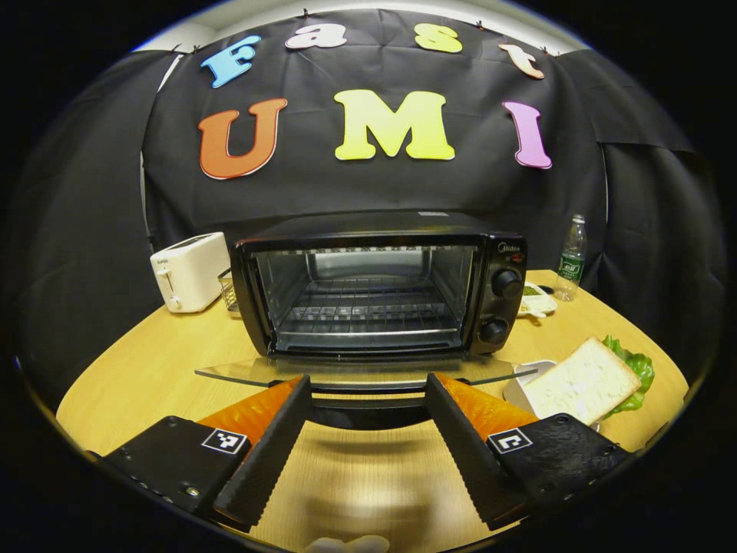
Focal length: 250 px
<question>Determine whether point <180, 302> or point <544, 245> is closer to the camera. Reply in plain English.</question>
<answer>That would be point <180, 302>.</answer>
<question>Determine whether point <170, 314> or point <309, 162> is closer to the camera. Reply in plain English.</question>
<answer>That would be point <170, 314>.</answer>
<question>Determine whether point <249, 381> or point <186, 313> is closer to the camera. Reply in plain English.</question>
<answer>That would be point <249, 381>.</answer>
<question>How far from the camera would you say point <441, 458> is? No need to be exact. Reply in plain English.</question>
<answer>It's roughly 0.16 m from the lens.</answer>
<question>Between point <544, 245> and point <309, 162>, what's the distance? No need to be exact. Reply in plain English.</question>
<answer>Around 0.78 m, point to point.</answer>
